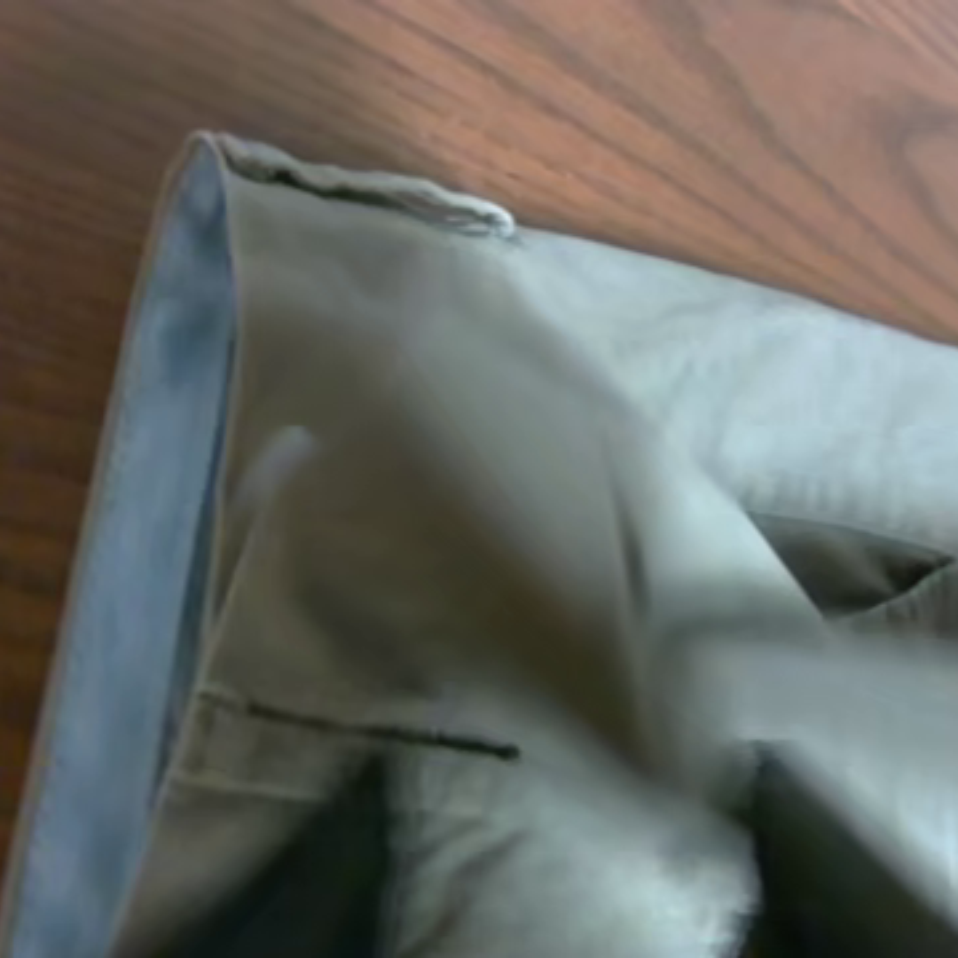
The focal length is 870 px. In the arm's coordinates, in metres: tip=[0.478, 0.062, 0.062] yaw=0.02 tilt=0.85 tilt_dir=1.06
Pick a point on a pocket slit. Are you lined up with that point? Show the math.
Pocket slit: at (860, 565)
Going straight down, the gripper lands at: (368, 753)
Gap right in the image ≈ 0.133 m
Gap up in the image ≈ 0.045 m
Image right, in the arm's axes = (cos(yaw), sin(yaw)) = (cos(0.02), sin(0.02)) = (1.000, 0.020)
Image up, in the arm's axes = (-sin(yaw), cos(yaw)) = (-0.020, 1.000)
Move = gap right * image right + gap up * image up = 0.133 * (1.000, 0.020) + 0.045 * (-0.020, 1.000) = (0.132, 0.048) m
New position = tip + move = (0.478, 0.062) + (0.132, 0.048) = (0.610, 0.110) m
Length of the move = sqrt(0.132^2 + 0.048^2) = 0.140 m
Lined up (within 0.02 m)? 0.140 >= 0.02, so no
